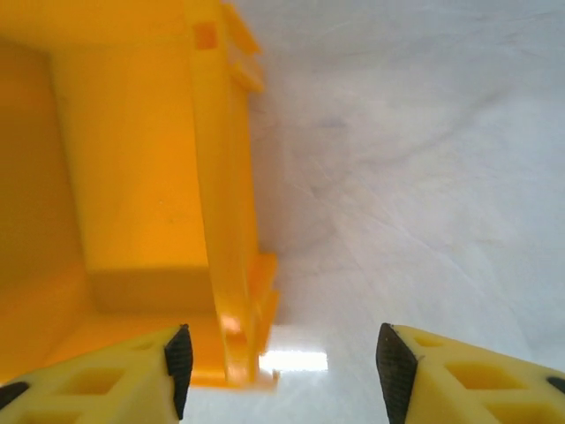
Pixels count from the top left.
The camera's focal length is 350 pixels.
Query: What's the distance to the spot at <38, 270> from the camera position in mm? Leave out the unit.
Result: 162
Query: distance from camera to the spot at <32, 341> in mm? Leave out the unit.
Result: 158
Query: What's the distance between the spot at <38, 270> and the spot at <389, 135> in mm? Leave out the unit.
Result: 178
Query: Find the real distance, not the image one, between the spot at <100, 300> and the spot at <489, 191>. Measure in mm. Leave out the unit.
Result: 214
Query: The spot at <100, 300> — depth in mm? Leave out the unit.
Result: 197
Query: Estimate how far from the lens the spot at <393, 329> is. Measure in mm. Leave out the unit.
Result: 83
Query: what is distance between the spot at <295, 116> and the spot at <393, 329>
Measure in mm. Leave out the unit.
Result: 115
